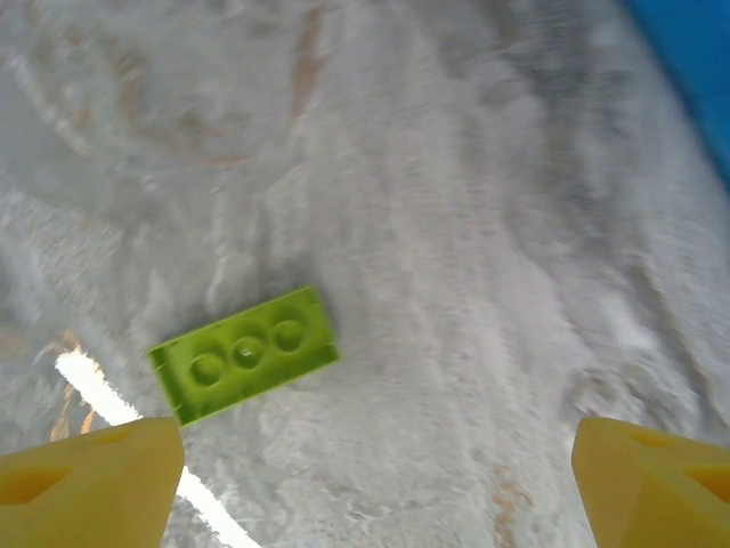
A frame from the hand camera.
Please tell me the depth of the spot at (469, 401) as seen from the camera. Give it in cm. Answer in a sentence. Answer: The z-distance from the camera to the spot at (469, 401) is 19.8cm.
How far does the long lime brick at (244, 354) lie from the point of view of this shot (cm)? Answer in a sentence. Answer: The depth of the long lime brick at (244, 354) is 16.6cm.
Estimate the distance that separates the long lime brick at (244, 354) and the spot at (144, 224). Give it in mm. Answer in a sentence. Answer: In the real scene, the long lime brick at (244, 354) and the spot at (144, 224) are separated by 63mm, point to point.
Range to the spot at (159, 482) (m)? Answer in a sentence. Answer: The spot at (159, 482) has a depth from the camera of 0.085m.
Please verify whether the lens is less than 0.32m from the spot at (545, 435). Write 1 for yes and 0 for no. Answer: 1
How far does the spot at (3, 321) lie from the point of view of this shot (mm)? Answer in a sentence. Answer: The spot at (3, 321) has a depth from the camera of 161mm.
